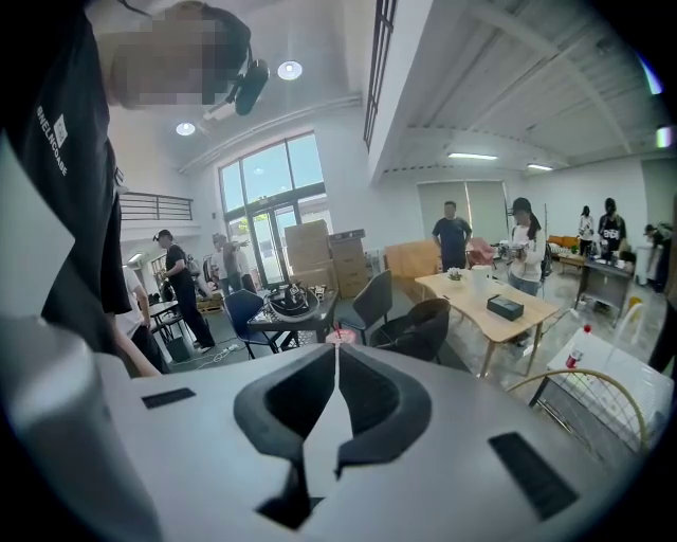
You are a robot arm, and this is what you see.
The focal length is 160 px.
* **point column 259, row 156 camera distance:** 158.1 inches.
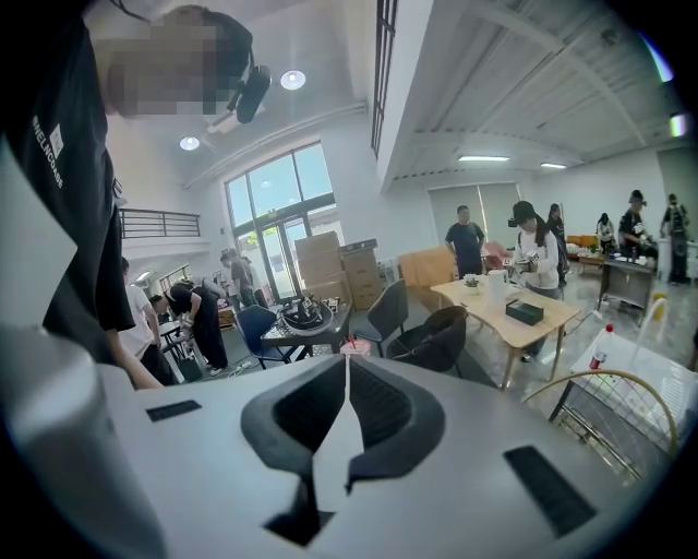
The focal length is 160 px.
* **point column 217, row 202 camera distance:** 163.5 inches.
